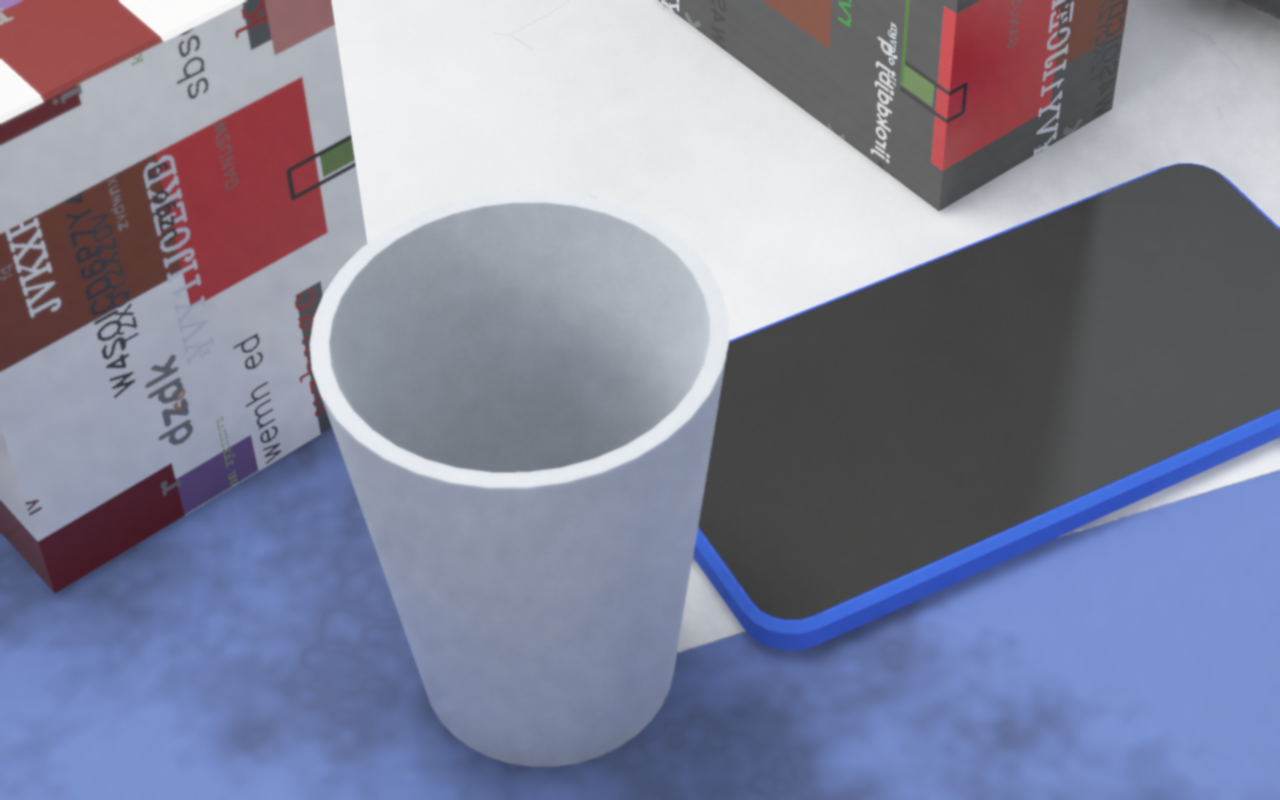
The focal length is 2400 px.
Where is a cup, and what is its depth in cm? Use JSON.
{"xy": [525, 387], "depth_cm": 43.6}
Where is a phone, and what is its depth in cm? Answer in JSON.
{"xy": [989, 402], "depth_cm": 48.5}
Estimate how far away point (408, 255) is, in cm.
40.8
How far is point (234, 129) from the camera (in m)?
0.429
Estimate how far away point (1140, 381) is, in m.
0.488
